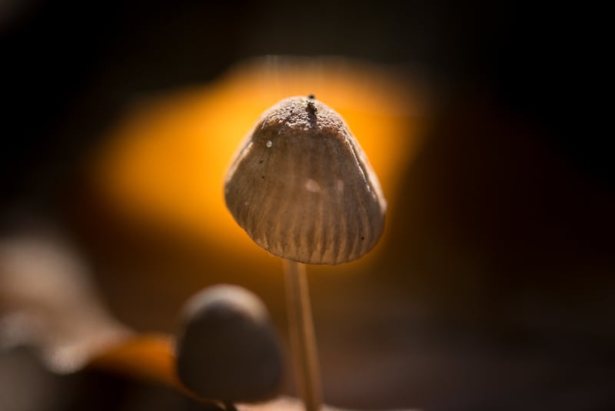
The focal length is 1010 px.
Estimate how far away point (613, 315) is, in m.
0.13
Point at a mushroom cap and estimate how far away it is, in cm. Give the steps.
Location: (306, 185)
Edges: (261, 118), (354, 259)
Span in the image = √((354 - 261)² + (259 - 118)²) = 169 px
True span ≈ 1.4 cm
Depth = focal length × true span / span in the image = 1010 × 1.4 / 169 = 8.4 cm
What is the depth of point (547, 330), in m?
0.13
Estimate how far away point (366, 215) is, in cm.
8.8
